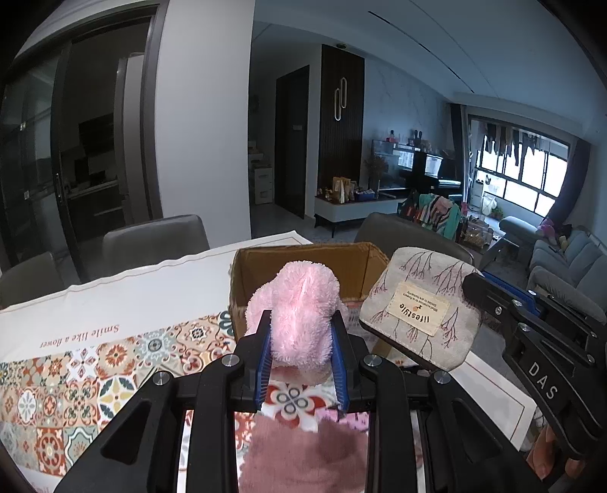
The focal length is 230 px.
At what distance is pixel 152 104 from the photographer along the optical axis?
91.6 cm

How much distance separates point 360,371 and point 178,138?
4.796 ft

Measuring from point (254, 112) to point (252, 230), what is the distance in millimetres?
2416

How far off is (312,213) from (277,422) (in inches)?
109.17

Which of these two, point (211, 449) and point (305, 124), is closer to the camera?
point (211, 449)

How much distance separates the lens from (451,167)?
3.649m

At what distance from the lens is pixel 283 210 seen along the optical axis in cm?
345.7

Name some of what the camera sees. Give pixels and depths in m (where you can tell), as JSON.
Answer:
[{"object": "open cardboard box", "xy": [352, 261], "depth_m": 0.405}, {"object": "floral tablecloth", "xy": [113, 360], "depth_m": 0.295}, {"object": "dusky pink cloth", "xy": [303, 455], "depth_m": 0.203}, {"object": "grey fabric pouch", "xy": [417, 307]}]

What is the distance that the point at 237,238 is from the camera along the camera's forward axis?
62.86 inches

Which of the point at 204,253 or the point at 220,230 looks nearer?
the point at 204,253

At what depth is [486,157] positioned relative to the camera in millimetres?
3626

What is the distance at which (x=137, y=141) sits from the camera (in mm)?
1030

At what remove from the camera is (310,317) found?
0.095m

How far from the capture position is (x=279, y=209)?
11.459ft

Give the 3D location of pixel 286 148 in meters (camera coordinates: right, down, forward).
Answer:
(-0.202, -1.609, 3.170)

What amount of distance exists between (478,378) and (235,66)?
174.1cm

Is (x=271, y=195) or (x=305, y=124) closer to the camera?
(x=305, y=124)

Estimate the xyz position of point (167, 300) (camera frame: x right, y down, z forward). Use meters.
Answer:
(-0.301, 0.097, 0.463)
